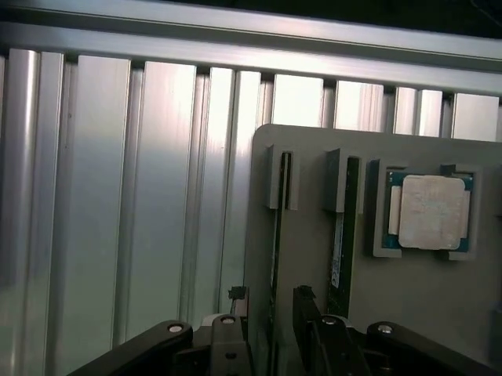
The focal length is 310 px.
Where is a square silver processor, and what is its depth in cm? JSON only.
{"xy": [433, 200], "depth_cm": 18.0}
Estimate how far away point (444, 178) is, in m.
0.18
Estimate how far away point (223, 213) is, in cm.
19.2
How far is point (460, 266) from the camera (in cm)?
19.6
